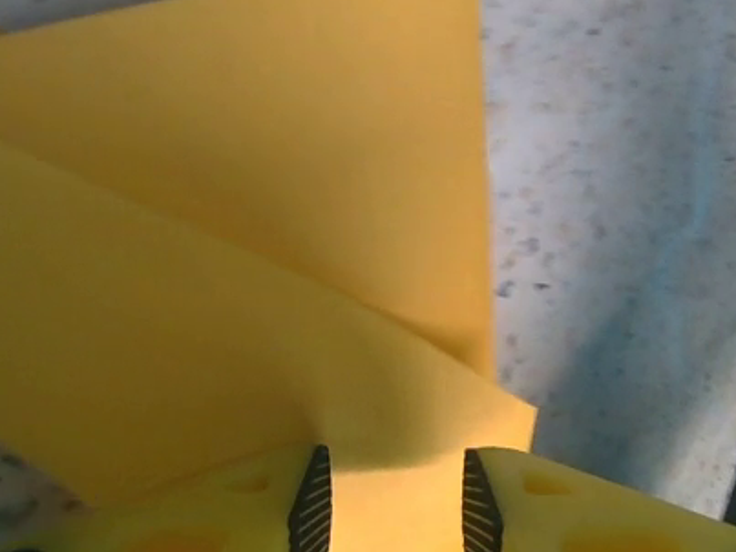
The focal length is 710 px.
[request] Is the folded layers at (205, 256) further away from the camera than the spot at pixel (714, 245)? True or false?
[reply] false
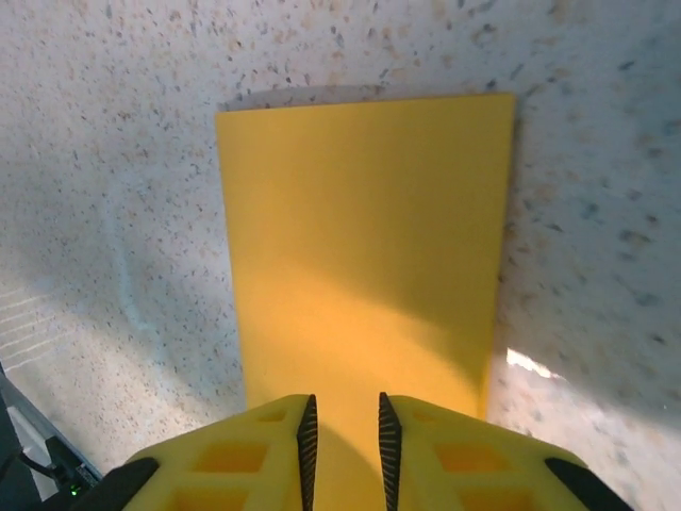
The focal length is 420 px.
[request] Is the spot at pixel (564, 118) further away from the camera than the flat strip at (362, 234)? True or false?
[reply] false
